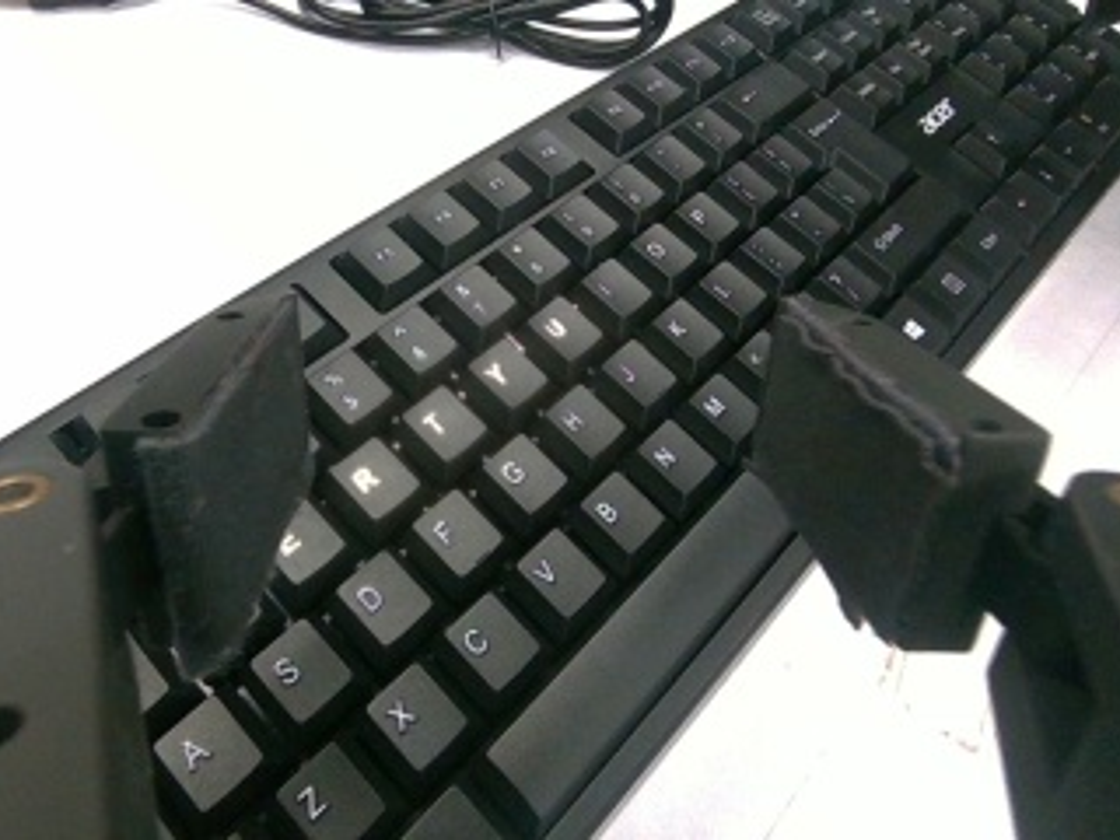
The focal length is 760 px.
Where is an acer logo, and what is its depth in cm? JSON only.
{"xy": [943, 113], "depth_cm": 24.0}
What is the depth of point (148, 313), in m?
0.183
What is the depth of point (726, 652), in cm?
15.0
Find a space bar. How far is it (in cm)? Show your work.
Location: (547, 754)
Opposite edges: (604, 623), (666, 680)
Span in the image = sqrt((666 - 604)**2 + (680 - 623)**2) = 84 px
Real span ~ 1.5 cm
Depth = focal length * real span / span in the image = 760 * 1.5 / 84 = 13.6 cm
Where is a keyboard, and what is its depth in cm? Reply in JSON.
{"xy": [862, 152], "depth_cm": 21.9}
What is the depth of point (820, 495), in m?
0.095
